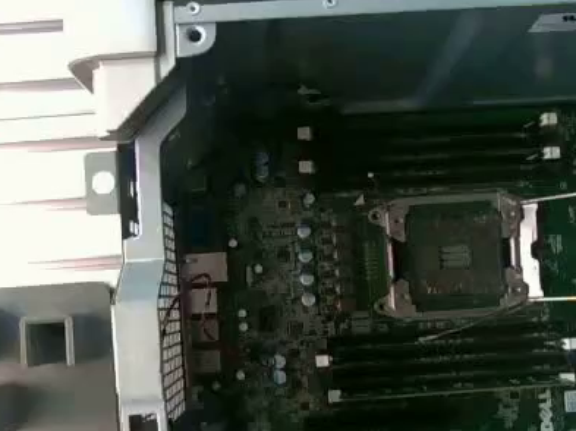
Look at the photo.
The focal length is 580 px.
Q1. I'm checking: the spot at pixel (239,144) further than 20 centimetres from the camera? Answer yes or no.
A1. yes

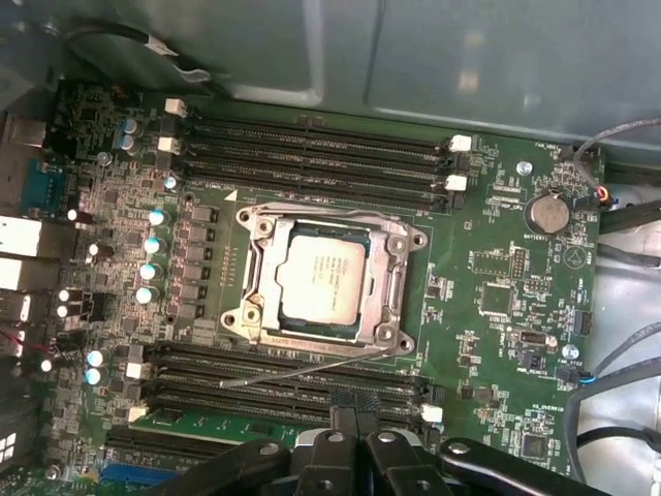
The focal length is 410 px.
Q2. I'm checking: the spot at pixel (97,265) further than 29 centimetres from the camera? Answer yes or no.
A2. no

